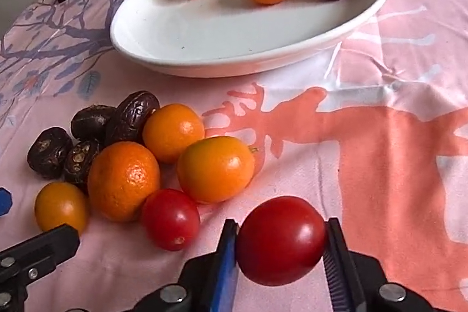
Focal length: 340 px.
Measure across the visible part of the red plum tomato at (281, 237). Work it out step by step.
Actual size: about 3.1 cm
Edges: (281, 196), (281, 286)
Size in pixels = 286 - 196 = 90 px
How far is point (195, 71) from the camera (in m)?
0.216
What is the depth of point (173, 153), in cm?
18.8
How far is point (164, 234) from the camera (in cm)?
15.3
